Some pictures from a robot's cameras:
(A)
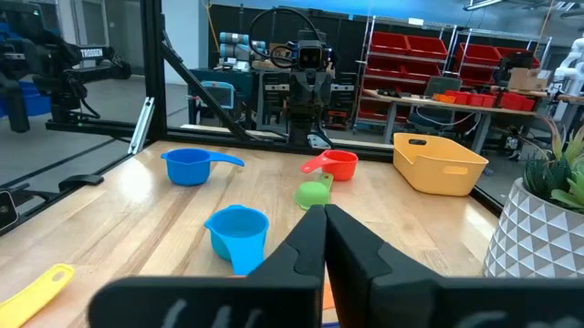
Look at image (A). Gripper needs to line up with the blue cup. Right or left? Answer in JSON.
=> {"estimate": "left"}
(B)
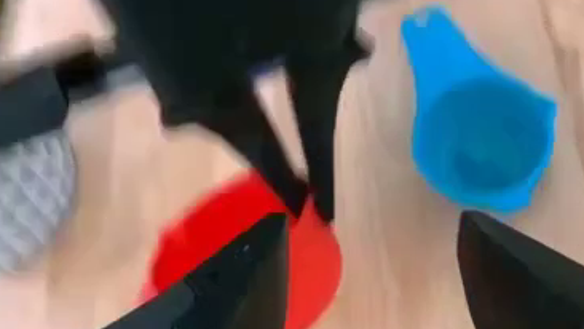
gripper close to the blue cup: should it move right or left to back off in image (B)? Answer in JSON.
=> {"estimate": "left"}
